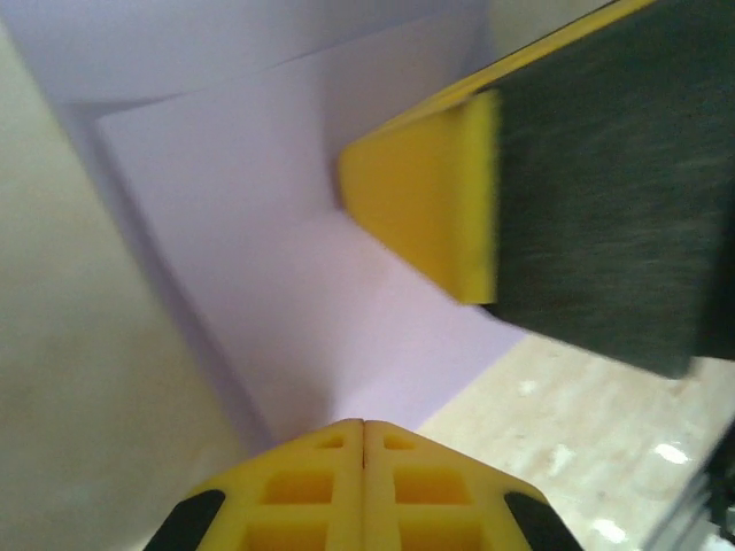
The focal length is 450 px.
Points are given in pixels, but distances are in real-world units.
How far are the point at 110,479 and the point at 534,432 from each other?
130 millimetres

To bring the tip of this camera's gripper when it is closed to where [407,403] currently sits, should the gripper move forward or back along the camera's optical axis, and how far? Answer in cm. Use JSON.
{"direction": "forward", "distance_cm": 2.6}

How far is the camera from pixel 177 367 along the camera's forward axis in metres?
0.086

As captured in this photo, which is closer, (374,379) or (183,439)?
(183,439)

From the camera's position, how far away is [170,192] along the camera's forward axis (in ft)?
0.261

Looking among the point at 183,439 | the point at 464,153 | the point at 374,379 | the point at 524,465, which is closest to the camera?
the point at 464,153

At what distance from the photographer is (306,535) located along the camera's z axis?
6.0 centimetres

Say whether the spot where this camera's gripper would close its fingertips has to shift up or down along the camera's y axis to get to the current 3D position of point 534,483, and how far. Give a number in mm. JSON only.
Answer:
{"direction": "down", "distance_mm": 40}

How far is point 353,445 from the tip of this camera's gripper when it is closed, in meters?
0.016

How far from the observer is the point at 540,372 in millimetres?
151

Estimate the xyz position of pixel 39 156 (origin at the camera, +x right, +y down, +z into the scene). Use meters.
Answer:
(-0.049, -0.019, 0.069)

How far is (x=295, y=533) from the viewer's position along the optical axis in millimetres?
60

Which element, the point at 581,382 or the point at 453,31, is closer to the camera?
the point at 453,31

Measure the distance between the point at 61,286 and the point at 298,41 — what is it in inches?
2.42

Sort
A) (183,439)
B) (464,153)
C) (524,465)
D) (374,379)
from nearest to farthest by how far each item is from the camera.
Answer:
(464,153) → (183,439) → (374,379) → (524,465)

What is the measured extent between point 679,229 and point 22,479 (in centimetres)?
10.9

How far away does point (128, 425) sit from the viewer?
8.2 cm

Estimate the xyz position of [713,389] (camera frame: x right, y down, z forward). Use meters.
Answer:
(0.194, 0.061, 0.245)

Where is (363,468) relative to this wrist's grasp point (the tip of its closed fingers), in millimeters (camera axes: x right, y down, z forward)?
(0, -4, -22)

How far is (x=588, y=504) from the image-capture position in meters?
0.188

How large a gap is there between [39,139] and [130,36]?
22mm

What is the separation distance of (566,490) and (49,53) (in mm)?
204

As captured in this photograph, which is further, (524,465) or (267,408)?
(524,465)

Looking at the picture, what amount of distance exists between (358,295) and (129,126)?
0.057 m

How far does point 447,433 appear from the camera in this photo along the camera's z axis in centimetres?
13.1

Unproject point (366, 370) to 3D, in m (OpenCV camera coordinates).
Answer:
(0.002, 0.022, 0.111)

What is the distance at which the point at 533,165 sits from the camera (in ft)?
0.204
